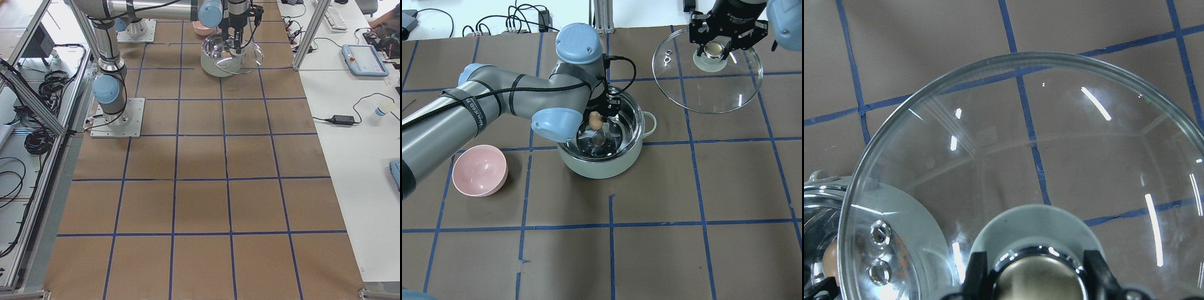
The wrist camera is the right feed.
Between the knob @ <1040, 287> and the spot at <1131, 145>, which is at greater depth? The spot at <1131, 145>.
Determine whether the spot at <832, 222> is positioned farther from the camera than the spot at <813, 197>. Yep.
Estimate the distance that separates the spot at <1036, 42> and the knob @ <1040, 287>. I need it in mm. 400 mm.
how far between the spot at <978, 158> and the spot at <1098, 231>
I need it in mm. 200 mm.
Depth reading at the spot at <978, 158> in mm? 450 mm.
